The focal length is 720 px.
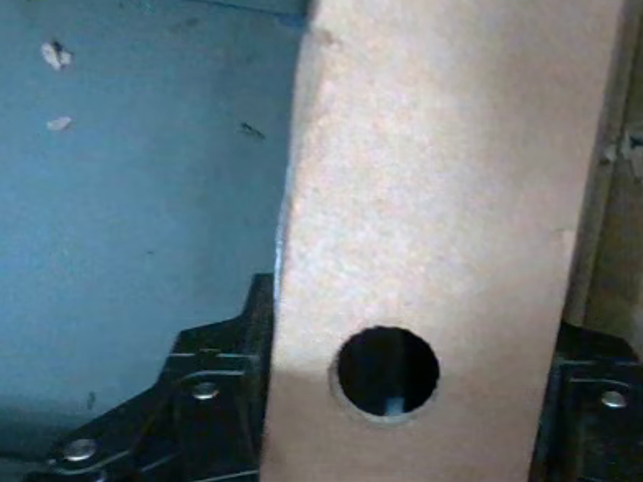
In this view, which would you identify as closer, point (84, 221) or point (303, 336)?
point (303, 336)

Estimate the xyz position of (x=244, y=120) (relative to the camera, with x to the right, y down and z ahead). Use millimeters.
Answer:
(-27, -42, 259)

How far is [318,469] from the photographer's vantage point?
0.409ft

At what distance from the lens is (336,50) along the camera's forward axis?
0.118 meters

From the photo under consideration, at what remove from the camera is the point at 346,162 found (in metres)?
0.120

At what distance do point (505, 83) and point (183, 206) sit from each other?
6.62 inches

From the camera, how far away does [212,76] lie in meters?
0.255

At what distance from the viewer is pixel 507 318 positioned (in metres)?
0.121

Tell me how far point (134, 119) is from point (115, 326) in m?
0.077

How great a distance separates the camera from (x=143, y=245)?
0.267 m

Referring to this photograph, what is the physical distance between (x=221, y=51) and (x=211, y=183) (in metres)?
0.046

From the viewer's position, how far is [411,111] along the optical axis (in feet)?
0.390

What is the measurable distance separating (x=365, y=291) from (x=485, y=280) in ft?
0.067

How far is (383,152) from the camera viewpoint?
12.0cm

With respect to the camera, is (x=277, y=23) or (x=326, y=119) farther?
(x=277, y=23)

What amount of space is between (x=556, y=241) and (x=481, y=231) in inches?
0.51

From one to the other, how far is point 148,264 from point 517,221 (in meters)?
0.178

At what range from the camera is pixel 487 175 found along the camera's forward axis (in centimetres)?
11.9

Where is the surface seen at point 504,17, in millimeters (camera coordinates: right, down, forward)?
(30, -36, 117)

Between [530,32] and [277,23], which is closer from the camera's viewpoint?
[530,32]

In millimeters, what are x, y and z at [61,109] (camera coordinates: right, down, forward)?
(-90, -45, 256)
